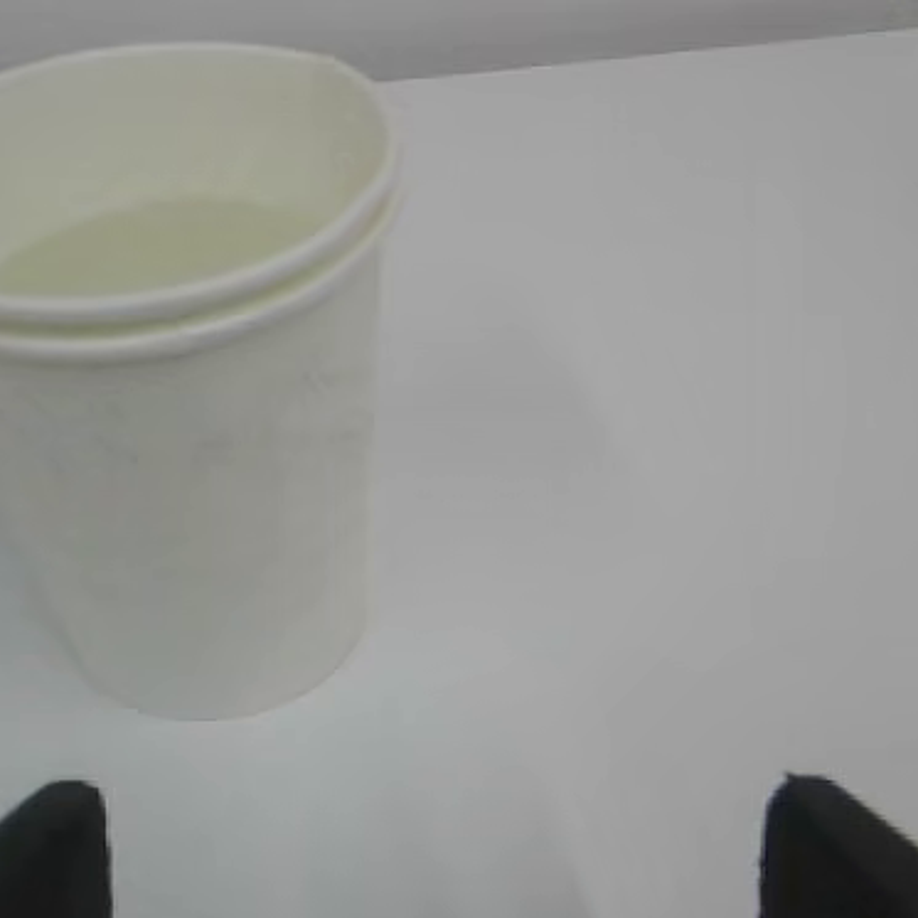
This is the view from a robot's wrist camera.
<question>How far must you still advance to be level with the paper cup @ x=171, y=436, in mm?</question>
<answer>43</answer>
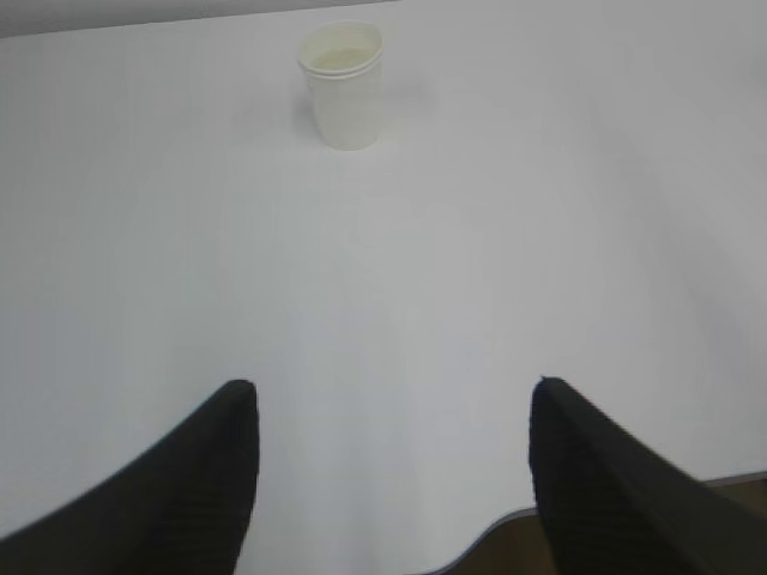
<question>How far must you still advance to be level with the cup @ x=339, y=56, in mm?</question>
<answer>432</answer>
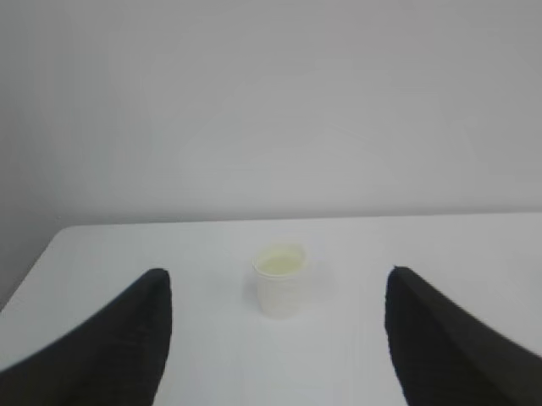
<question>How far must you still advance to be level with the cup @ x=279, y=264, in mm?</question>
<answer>387</answer>
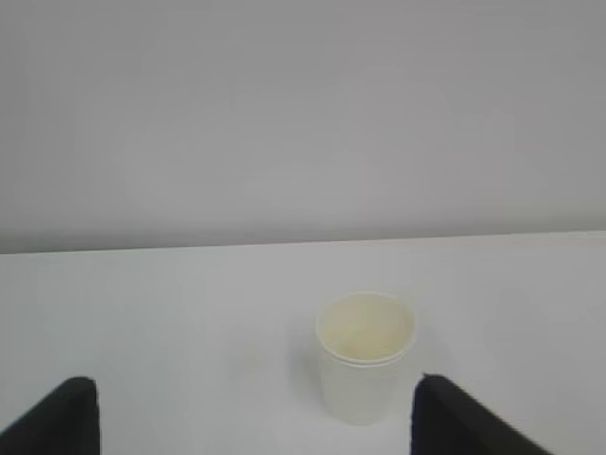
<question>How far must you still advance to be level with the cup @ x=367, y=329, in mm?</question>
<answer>316</answer>
